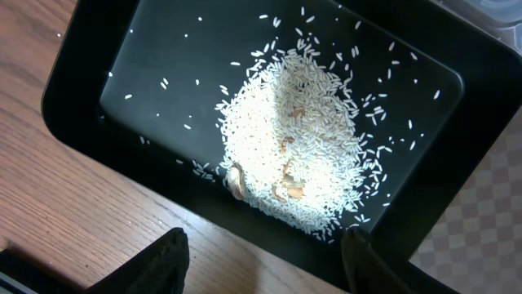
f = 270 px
Query: hand lined up w/ the rice at <294, 139> to within 40 millimeters? Yes or no?
Result: yes
Query: Estimate how much forward motion is left before the fingertips come level with the rice at <294, 139>. Tell me briefly.
Result: 117 millimeters.
